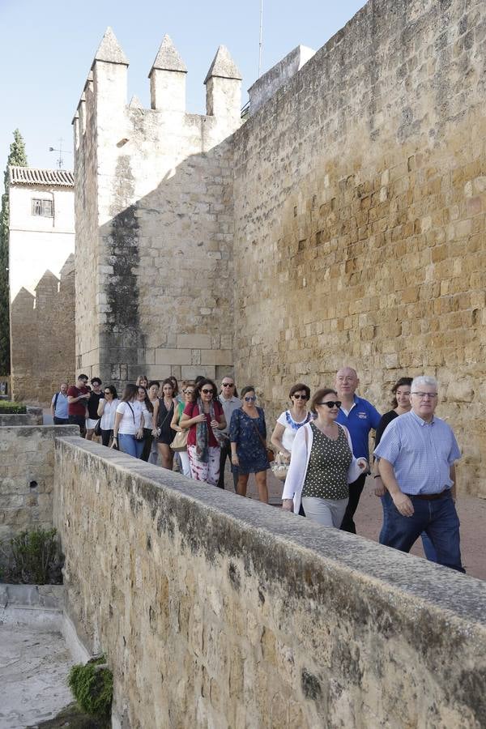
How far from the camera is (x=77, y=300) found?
16.6m

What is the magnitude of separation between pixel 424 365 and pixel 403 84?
130 inches

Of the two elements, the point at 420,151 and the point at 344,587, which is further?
the point at 420,151

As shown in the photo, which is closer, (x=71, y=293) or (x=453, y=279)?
(x=453, y=279)

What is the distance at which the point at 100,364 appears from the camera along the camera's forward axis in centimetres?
1404

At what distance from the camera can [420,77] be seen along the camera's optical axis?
344 inches

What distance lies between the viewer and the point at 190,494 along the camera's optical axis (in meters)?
3.57

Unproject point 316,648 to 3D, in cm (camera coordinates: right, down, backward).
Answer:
(21, 80, -221)

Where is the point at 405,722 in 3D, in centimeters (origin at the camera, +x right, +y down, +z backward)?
(37, 82, -180)

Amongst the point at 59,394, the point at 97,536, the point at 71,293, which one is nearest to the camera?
the point at 97,536

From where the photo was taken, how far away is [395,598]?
6.11 ft

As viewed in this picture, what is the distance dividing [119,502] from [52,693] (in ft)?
6.40

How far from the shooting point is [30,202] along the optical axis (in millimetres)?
34125

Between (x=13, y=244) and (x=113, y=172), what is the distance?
2069 centimetres

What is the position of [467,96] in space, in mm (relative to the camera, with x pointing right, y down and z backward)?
(2267, -2700, -7926)

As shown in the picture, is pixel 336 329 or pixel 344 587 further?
pixel 336 329

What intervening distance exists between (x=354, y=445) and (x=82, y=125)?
41.1ft

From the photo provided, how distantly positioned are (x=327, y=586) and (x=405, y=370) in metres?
6.98

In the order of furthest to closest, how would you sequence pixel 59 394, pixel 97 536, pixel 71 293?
1. pixel 71 293
2. pixel 59 394
3. pixel 97 536

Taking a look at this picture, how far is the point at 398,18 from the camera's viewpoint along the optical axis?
9133 mm

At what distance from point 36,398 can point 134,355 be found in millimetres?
17922

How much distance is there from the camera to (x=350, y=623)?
6.70 feet

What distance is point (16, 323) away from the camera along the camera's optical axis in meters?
31.3
